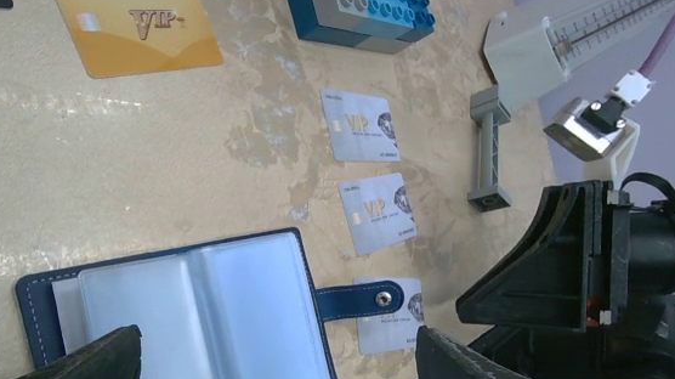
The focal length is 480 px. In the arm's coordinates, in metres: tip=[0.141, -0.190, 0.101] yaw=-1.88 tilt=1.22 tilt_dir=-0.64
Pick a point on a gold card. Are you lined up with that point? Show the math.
Gold card: pixel (137, 21)
Where the gripper would land, going straight down: (154, 349)
Error right in the picture ≈ -0.020 m
Error up in the picture ≈ 0.164 m
Picture right, in the arm's axes = (cos(yaw), sin(yaw)) = (cos(-1.88), sin(-1.88)) = (-0.304, -0.953)
Picture up, in the arm's axes = (-sin(yaw), cos(yaw)) = (0.953, -0.304)
Move = error right × picture right + error up × picture up = -0.020 × (-0.304, -0.953) + 0.164 × (0.953, -0.304) = (0.162, -0.031) m
Goal = tip + move = (0.141, -0.190) + (0.162, -0.031) = (0.303, -0.221) m
Length of the move = √(0.162² + (-0.031)²) = 0.165 m
Lined up (within 0.02 m)? 0.165 ≥ 0.02, so no
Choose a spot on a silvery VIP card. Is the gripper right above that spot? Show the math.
Silvery VIP card: pixel (361, 128)
Where the gripper would land, going straight down: (154, 349)
Error right in the picture ≈ 0.159 m
Error up in the picture ≈ 0.174 m
Picture right, in the arm's axes = (cos(yaw), sin(yaw)) = (cos(-1.88), sin(-1.88)) = (-0.304, -0.953)
Picture up, in the arm's axes = (-sin(yaw), cos(yaw)) = (0.953, -0.304)
Move = error right × picture right + error up × picture up = 0.159 × (-0.304, -0.953) + 0.174 × (0.953, -0.304) = (0.117, -0.204) m
Goal = tip + move = (0.141, -0.190) + (0.117, -0.204) = (0.258, -0.394) m
Length of the move = √(0.117² + (-0.204)²) = 0.235 m
Lined up (within 0.02 m)? 0.235 ≥ 0.02, so no
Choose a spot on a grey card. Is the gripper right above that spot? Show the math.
Grey card: pixel (387, 333)
Where the gripper would land, going straight down: (154, 349)
Error right in the picture ≈ 0.187 m
Error up in the picture ≈ 0.021 m
Picture right, in the arm's axes = (cos(yaw), sin(yaw)) = (cos(-1.88), sin(-1.88)) = (-0.304, -0.953)
Picture up, in the arm's axes = (-sin(yaw), cos(yaw)) = (0.953, -0.304)
Move = error right × picture right + error up × picture up = 0.187 × (-0.304, -0.953) + 0.021 × (0.953, -0.304) = (-0.037, -0.185) m
Goal = tip + move = (0.141, -0.190) + (-0.037, -0.185) = (0.104, -0.375) m
Length of the move = √((-0.037)² + (-0.185)²) = 0.189 m
Lined up (within 0.02 m)? 0.189 ≥ 0.02, so no
